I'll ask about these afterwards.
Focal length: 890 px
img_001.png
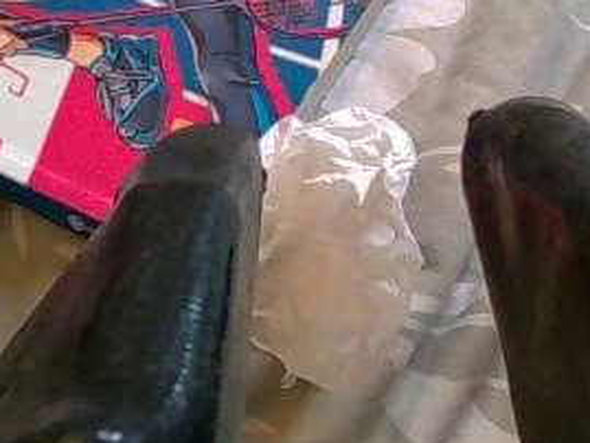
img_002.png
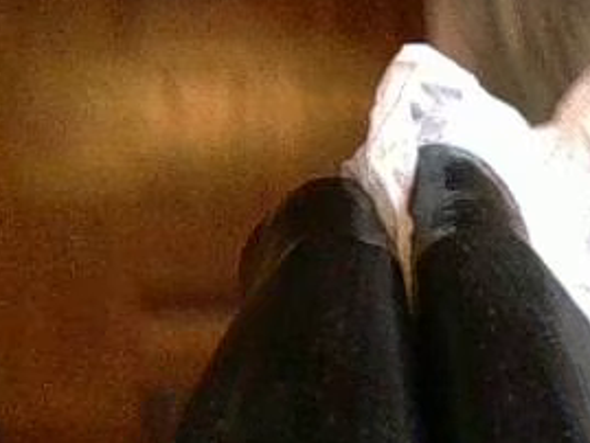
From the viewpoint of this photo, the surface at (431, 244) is 7.6 cm away.
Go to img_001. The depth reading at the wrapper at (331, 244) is 21.8 cm.
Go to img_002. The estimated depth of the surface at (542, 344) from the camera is 6.2 cm.
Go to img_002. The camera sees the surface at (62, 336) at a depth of 67.9 cm.
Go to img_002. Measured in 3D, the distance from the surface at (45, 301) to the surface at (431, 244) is 63.8 cm.
